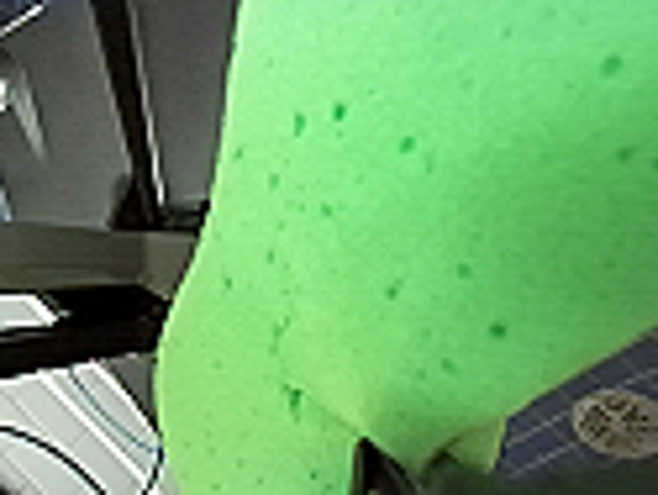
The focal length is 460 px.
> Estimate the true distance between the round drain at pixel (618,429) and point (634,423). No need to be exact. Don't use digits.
Two centimetres
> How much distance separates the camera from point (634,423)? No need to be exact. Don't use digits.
Sixty-three centimetres
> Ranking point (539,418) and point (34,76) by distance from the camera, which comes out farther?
Point (539,418)
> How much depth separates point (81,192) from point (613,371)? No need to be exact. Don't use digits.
Twelve centimetres
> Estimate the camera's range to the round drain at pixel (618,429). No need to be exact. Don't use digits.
Sixty-four centimetres
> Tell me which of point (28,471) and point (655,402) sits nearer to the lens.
Point (655,402)
